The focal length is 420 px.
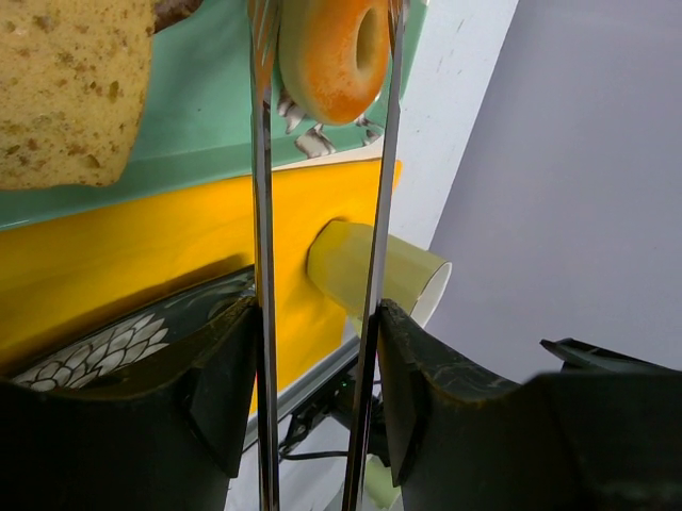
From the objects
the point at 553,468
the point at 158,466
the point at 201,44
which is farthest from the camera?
the point at 201,44

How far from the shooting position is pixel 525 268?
27.19 inches

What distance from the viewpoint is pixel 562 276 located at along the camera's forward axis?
0.662m

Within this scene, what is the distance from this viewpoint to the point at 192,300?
25.7 cm

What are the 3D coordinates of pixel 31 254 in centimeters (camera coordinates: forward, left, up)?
(17.6, 12.9, 0.2)

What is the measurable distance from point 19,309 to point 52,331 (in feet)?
0.071

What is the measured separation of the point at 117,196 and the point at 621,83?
0.622 meters

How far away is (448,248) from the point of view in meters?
0.751

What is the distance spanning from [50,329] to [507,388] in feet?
0.682

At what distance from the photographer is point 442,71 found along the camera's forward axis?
43.9cm

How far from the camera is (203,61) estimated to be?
20.4 cm

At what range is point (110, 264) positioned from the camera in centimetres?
21.0

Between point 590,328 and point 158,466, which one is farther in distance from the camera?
point 590,328

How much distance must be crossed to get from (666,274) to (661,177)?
0.138 m

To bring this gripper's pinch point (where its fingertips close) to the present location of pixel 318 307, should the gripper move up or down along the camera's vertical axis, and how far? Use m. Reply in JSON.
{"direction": "down", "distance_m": 0.034}

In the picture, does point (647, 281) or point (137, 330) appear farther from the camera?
point (647, 281)

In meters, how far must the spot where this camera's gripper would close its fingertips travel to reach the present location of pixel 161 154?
0.123

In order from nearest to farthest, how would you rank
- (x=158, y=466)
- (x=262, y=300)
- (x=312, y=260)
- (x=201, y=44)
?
1. (x=158, y=466)
2. (x=262, y=300)
3. (x=201, y=44)
4. (x=312, y=260)

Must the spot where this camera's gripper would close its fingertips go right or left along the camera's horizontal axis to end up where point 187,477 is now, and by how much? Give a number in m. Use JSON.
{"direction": "left", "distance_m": 0.022}

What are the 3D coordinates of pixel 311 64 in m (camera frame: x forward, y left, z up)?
(0.225, 0.011, 0.105)

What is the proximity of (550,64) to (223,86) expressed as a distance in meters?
0.527

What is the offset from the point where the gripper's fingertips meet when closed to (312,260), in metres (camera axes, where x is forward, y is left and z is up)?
(0.222, 0.012, 0.016)

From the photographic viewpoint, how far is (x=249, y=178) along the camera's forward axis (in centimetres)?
27.0

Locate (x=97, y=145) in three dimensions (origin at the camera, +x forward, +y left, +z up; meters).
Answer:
(0.158, 0.090, 0.044)

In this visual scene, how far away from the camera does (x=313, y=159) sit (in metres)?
0.320

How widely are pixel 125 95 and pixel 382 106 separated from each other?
9.46 inches

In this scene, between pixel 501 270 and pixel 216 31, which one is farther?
pixel 501 270
